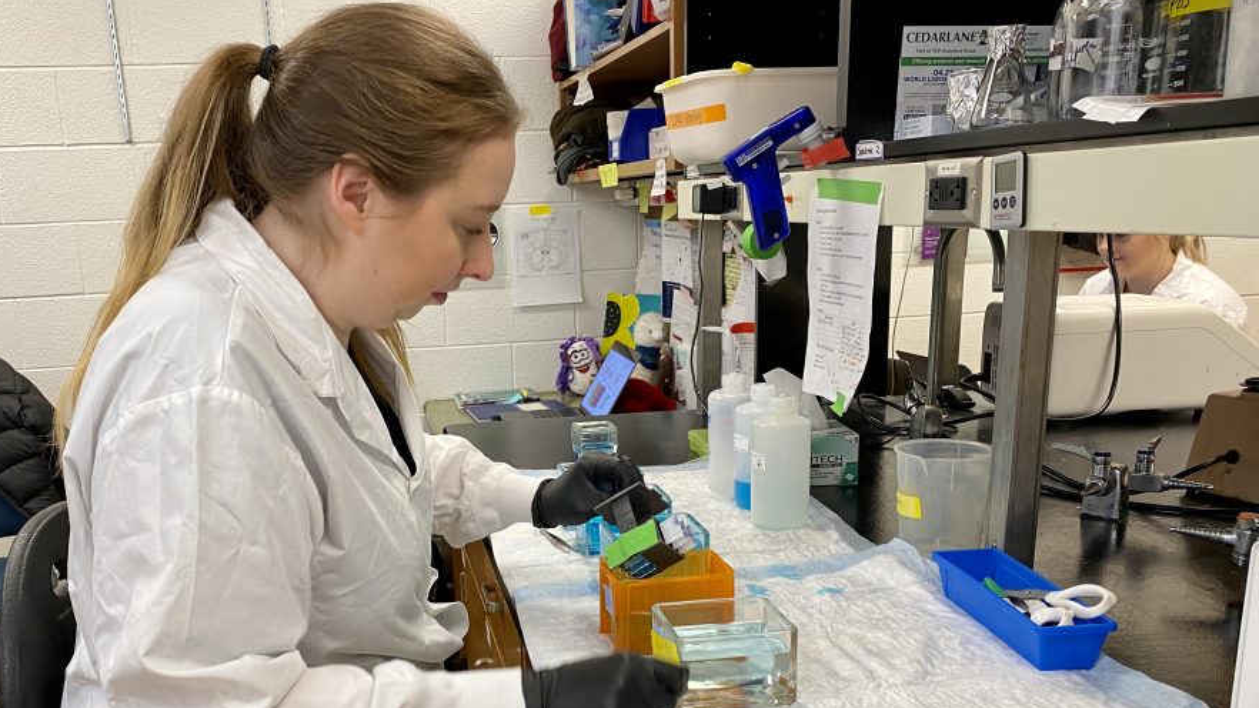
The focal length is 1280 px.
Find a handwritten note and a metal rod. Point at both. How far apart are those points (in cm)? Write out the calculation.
Handwritten note: pixel (841, 284), depth ≈ 159.8 cm
Metal rod: pixel (1024, 388), depth ≈ 140.1 cm
Difference across the image ≈ 20.0 cm
Depth difference = 159.8 - 140.1 = 19.7 cm
Distance = √(difference across the image² + depth difference²) = √(20.0² + 19.7²) = 28.1 cm
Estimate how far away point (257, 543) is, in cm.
110.0
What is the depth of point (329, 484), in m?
1.209
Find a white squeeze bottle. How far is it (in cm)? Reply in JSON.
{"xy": [780, 466], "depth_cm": 165.4}
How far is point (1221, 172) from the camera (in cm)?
99.4
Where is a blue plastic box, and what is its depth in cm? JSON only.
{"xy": [1009, 618], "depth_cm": 131.8}
